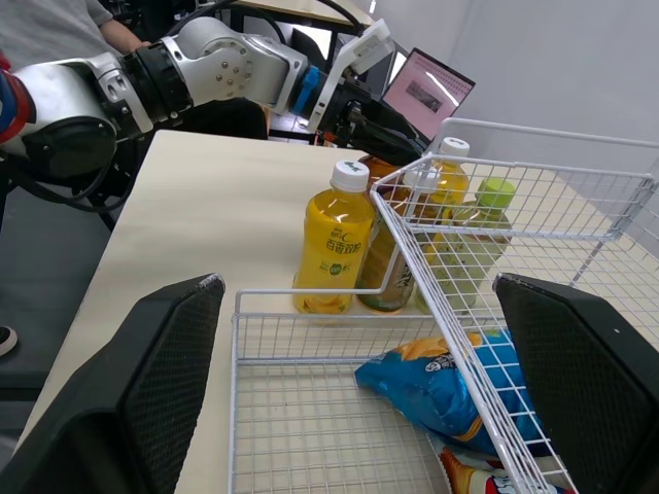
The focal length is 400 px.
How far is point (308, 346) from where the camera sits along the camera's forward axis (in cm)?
35.6

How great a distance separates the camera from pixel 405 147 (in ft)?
1.207

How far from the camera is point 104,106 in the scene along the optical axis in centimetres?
30.8

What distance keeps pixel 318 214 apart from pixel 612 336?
0.269 metres

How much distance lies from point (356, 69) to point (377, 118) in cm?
4.8

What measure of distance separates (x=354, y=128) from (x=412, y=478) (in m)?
0.281

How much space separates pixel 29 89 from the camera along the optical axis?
0.893 feet

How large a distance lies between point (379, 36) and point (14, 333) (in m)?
1.201

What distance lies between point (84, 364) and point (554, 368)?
0.271 ft

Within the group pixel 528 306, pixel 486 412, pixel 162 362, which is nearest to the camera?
pixel 162 362

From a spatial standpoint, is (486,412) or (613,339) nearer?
(613,339)

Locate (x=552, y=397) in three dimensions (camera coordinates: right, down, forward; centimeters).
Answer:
(4.3, 2.9, 7.8)

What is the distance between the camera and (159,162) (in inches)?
22.43

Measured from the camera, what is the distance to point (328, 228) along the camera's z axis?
12.75 inches

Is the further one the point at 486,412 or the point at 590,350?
the point at 486,412

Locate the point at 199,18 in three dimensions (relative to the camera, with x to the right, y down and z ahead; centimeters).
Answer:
(-10.9, -18.9, 32.9)

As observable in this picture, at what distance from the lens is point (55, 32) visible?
955 millimetres

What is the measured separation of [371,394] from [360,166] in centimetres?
18.3

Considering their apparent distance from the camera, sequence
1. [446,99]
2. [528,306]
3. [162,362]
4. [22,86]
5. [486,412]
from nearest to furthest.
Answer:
1. [162,362]
2. [528,306]
3. [486,412]
4. [22,86]
5. [446,99]

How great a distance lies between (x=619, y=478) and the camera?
63 mm

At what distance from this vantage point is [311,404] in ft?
1.016

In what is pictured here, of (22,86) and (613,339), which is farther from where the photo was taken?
(22,86)

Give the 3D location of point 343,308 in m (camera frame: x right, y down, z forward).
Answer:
(0.011, 0.056, 0.377)
